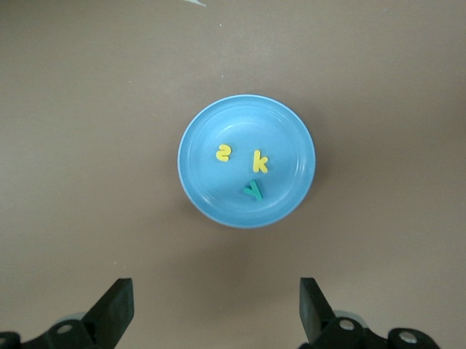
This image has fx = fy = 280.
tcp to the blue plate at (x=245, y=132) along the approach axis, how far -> 10.1 inches
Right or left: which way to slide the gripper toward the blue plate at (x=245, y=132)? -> Right
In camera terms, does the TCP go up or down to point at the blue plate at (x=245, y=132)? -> Up
